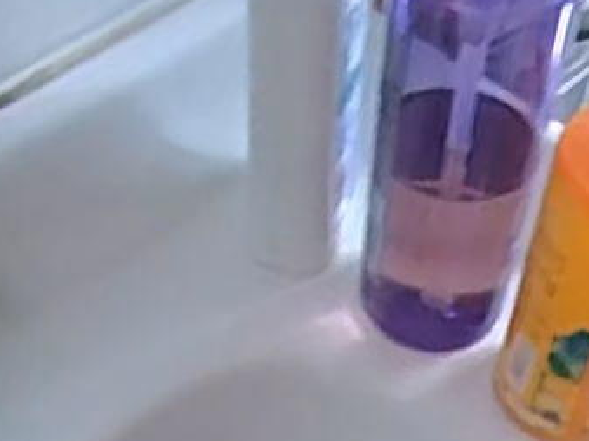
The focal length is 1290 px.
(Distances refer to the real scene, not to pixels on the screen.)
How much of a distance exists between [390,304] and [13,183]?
0.175 m

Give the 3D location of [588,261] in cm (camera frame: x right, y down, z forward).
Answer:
(10.8, 1.5, 47.2)

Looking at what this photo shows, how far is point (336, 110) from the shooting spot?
0.539 metres

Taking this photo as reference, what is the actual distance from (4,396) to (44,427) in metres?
0.023

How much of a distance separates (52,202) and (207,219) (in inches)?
2.71

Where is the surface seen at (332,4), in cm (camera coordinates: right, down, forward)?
(1.5, -8.3, 49.3)

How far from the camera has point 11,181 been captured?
1.872 feet

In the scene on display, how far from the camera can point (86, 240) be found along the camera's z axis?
57.8cm

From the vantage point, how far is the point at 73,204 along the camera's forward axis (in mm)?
577

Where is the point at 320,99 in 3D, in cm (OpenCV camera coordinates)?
(1.1, -5.0, 53.5)

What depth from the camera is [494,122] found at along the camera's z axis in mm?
545

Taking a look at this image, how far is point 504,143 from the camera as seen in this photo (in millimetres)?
552

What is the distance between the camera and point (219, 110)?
0.655 metres

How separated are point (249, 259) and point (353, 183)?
0.194ft

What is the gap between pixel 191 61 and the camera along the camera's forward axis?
642 mm

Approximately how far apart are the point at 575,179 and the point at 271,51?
0.459ft

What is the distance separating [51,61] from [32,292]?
0.349ft

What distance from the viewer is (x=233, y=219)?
0.586 m
